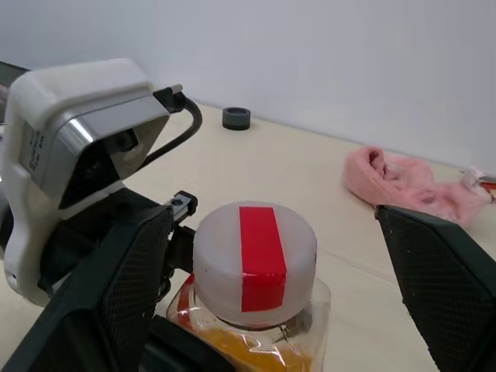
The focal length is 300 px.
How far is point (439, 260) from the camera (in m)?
0.071
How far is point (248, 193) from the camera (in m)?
0.440
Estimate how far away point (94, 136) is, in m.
0.096
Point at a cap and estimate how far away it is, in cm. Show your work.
Location: (254, 263)
Endpoints: (194, 260), (314, 268)
Size in the image = sqrt((314 - 194)^2 + (268 - 260)^2) = 120 px
True size: about 3.7 cm
Distance from the camera = focal length * true size / size in the image = 300 * 3.7 / 120 = 9.2 cm
